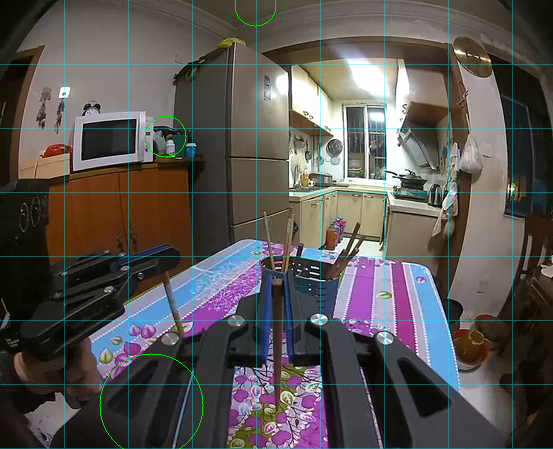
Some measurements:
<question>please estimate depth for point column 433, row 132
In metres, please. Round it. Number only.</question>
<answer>1.62</answer>
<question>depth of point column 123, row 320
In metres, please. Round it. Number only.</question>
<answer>0.37</answer>
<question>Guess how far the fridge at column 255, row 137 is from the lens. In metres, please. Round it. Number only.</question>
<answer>1.10</answer>
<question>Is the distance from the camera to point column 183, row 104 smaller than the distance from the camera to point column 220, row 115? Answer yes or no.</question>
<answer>No</answer>
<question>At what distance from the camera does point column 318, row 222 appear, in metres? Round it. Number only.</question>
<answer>2.43</answer>
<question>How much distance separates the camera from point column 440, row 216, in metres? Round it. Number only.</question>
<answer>1.21</answer>
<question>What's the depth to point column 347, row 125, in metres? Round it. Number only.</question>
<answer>3.24</answer>
